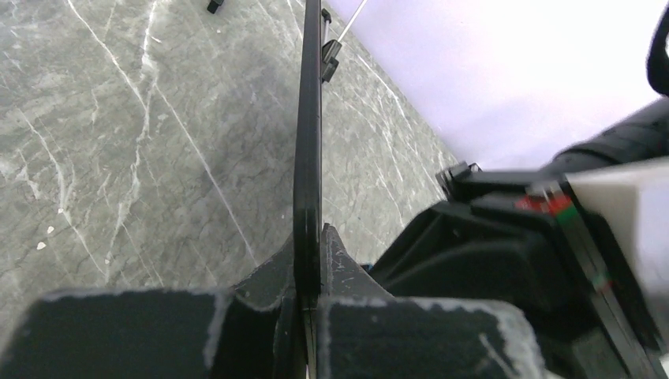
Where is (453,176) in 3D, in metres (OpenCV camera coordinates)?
(0.063, -0.008, 0.180)

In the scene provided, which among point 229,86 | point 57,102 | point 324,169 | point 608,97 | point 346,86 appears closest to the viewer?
point 57,102

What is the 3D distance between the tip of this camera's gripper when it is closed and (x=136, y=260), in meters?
0.16

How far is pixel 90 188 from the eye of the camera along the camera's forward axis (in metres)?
0.23

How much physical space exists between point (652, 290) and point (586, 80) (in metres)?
0.58

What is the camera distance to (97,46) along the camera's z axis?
27.5 centimetres

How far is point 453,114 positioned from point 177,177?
0.54 m

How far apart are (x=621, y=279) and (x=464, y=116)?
1.945 ft

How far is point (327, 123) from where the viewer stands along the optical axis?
437 millimetres

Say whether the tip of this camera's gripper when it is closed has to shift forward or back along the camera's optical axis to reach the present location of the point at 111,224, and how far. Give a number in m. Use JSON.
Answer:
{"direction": "forward", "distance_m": 0.082}

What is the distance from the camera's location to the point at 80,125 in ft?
0.80

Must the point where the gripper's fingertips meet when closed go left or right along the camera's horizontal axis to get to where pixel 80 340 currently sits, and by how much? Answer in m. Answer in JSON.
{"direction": "left", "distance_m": 0.017}

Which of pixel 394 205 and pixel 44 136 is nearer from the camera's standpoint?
pixel 44 136

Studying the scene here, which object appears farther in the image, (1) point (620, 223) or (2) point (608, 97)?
(2) point (608, 97)

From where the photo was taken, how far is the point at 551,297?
10.4 centimetres

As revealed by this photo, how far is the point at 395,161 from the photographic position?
506 millimetres

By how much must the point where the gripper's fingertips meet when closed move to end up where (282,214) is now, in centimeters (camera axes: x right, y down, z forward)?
(-4.3, 0.5, 18.2)

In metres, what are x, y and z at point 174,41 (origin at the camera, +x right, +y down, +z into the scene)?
(-0.154, -0.146, 0.328)

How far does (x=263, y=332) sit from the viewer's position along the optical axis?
0.05 metres

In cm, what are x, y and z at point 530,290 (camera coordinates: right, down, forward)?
(6.2, 3.1, 10.6)

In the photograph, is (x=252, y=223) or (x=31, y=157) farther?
(x=252, y=223)

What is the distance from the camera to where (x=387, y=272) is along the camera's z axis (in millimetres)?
174

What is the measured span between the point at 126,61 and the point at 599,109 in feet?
2.22

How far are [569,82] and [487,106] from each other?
0.414ft

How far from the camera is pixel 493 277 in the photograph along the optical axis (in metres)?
0.12

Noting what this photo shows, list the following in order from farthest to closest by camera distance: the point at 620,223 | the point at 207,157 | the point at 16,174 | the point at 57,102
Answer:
the point at 207,157
the point at 57,102
the point at 16,174
the point at 620,223
